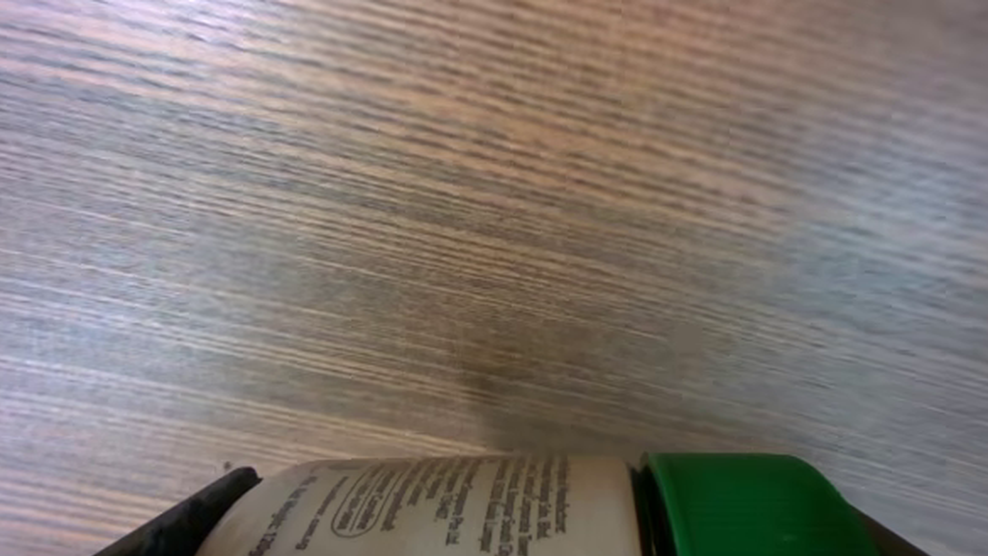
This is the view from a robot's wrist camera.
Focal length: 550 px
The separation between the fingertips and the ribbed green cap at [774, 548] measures 4.5 centimetres.
